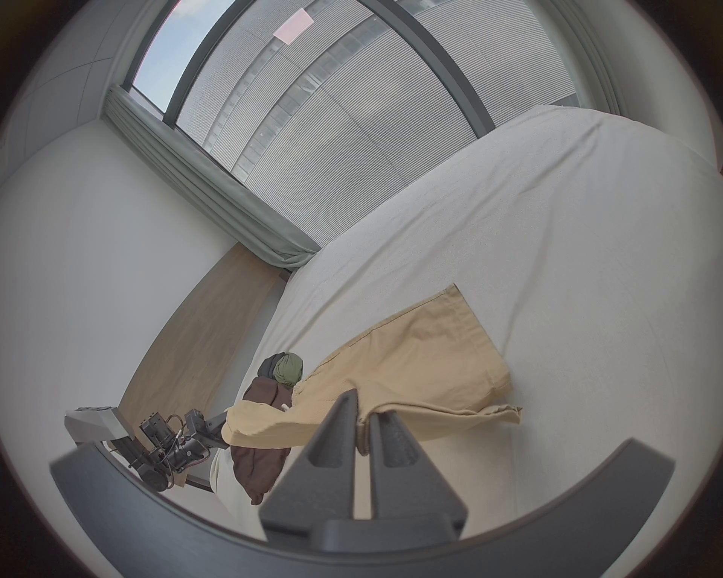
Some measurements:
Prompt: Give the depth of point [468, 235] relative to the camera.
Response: 41.6 centimetres

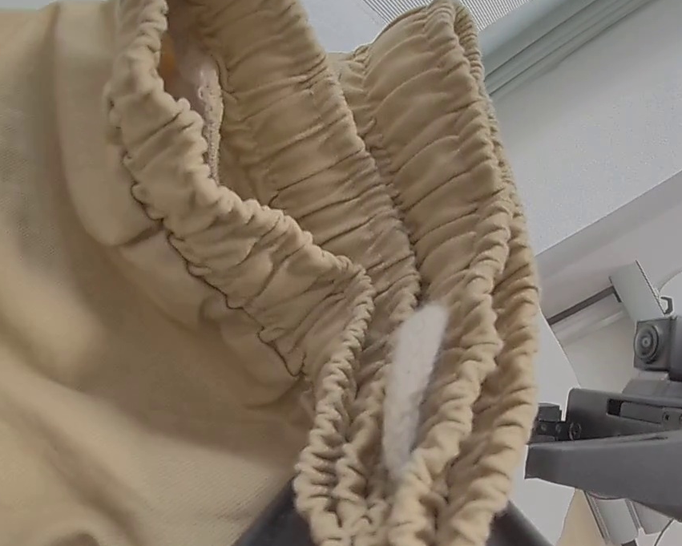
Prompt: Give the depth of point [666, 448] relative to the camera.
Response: 10.8 centimetres

